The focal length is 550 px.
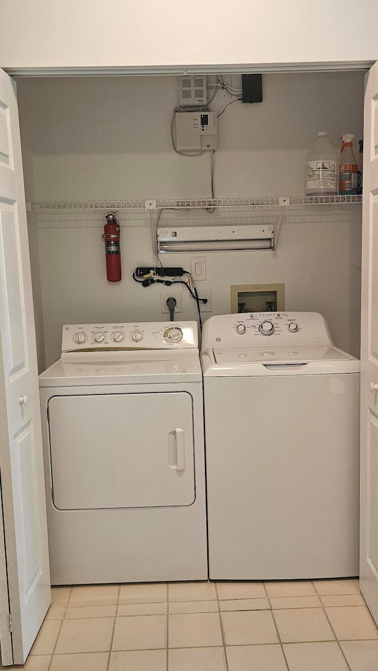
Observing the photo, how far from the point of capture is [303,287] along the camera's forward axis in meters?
2.90

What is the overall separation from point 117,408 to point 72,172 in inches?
51.2

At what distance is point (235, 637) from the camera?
6.50ft

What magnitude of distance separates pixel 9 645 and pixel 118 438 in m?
0.79

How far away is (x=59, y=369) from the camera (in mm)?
2352

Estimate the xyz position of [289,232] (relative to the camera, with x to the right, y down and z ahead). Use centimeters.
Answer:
(52, -53, 286)

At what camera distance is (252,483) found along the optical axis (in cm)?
223

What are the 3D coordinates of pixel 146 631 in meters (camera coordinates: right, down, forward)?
(-0.16, 1.08, 2.02)

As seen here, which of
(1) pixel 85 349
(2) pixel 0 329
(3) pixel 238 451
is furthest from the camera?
(1) pixel 85 349

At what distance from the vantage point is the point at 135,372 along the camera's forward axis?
2203mm

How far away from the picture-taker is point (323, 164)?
2.54 metres

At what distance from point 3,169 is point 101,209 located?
1024 millimetres

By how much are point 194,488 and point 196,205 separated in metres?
1.35

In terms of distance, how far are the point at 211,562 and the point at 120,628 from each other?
0.44m

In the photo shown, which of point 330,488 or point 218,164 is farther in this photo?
point 218,164

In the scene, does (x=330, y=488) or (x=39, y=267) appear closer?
(x=330, y=488)

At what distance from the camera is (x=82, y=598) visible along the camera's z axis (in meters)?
2.23

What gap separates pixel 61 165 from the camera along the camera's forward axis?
278cm

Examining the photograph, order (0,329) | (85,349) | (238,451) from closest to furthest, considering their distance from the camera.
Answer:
(0,329) < (238,451) < (85,349)

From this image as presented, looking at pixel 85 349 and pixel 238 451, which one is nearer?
pixel 238 451

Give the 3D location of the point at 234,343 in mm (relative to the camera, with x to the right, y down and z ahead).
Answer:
(218, 39, 2633)

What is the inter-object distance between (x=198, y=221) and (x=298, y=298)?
2.17 ft

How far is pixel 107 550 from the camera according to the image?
7.43ft
